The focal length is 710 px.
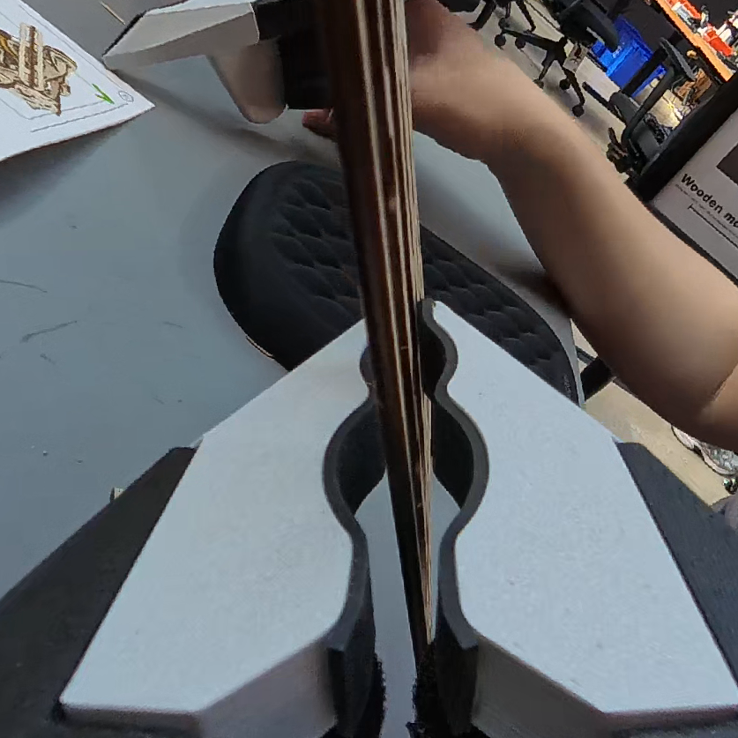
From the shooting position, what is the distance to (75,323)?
21.4 centimetres

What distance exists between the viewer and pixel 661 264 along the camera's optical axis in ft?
1.330

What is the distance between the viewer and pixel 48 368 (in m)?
0.200

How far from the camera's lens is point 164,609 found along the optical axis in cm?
7.5

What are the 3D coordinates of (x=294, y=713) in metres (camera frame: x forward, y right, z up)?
(0.070, -0.007, -0.034)

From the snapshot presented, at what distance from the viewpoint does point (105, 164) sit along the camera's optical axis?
10.41 inches

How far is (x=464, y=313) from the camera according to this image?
32.5 centimetres

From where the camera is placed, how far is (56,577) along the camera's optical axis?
0.263 ft

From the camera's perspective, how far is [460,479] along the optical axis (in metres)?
0.104

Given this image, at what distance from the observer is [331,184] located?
320 mm
